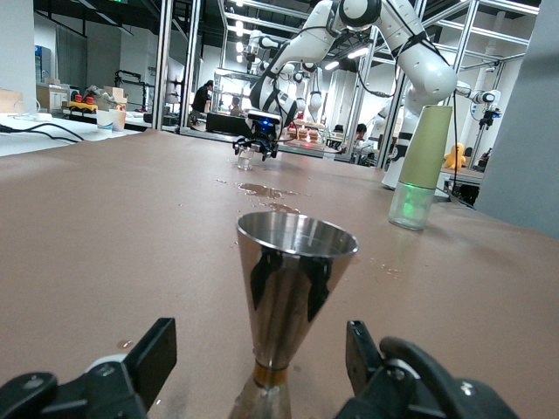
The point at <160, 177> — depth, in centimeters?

71.2

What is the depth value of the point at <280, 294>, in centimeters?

11.8

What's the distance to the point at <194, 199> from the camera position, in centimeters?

59.1

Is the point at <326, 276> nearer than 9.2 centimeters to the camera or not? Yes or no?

No.

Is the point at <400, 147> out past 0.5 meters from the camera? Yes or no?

Yes.

